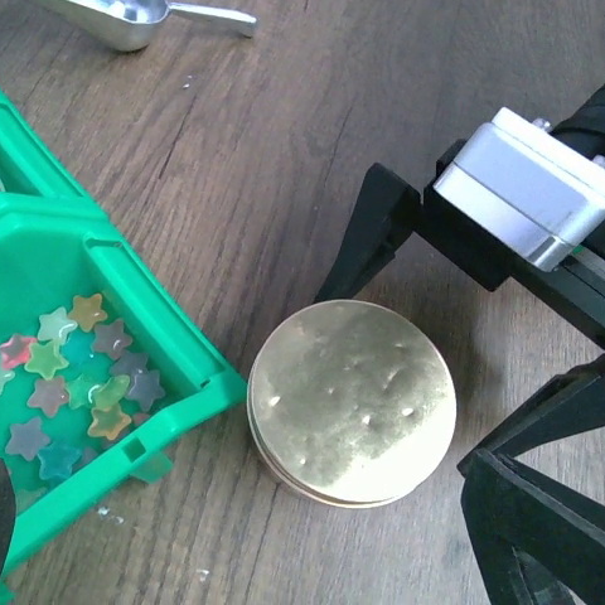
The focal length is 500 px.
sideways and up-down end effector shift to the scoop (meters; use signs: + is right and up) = [-0.076, +0.105]
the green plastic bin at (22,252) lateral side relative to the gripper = left
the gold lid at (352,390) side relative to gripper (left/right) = right
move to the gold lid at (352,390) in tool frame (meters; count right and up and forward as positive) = [+0.046, -0.042, +0.094]
